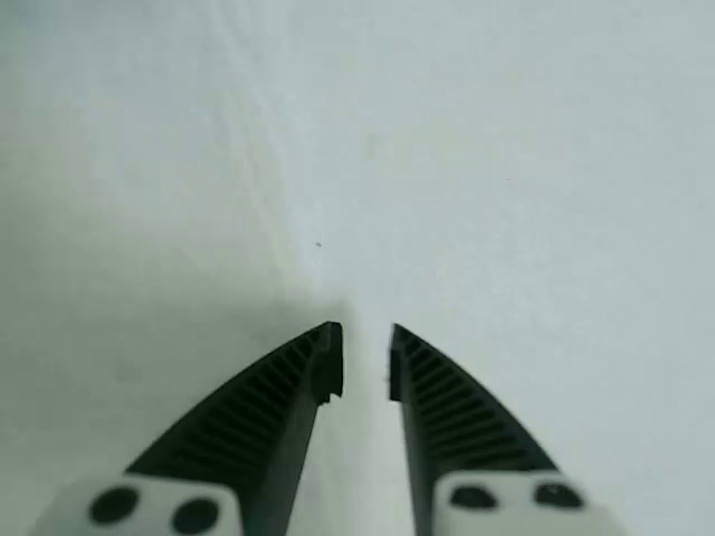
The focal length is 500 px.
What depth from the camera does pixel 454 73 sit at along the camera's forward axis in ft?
0.459

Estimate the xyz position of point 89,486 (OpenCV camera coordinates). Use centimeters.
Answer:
(-4.1, 3.2, 7.4)

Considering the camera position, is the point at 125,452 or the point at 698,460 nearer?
the point at 125,452

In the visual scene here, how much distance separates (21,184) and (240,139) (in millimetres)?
53

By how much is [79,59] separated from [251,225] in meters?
0.056

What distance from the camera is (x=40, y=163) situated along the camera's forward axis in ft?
0.400

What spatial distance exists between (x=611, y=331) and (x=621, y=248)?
0.084 ft

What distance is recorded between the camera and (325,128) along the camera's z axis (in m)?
0.134

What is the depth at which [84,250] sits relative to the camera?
4.93 inches

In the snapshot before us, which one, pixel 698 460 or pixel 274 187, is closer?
pixel 274 187

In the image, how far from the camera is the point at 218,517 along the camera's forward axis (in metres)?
0.071

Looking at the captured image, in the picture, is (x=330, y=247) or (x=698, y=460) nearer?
(x=330, y=247)

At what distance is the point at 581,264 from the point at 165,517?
12.9 cm

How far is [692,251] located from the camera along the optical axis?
0.159m

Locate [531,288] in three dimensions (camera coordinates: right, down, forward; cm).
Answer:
(4.8, 0.6, 15.0)

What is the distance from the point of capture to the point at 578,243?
151mm

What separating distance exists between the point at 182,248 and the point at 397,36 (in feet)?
0.263

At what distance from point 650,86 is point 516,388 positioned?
0.325ft

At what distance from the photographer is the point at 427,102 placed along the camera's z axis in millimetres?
139

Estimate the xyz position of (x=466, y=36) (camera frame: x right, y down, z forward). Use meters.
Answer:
(0.027, -0.064, 0.140)

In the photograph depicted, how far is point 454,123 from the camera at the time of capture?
0.141m
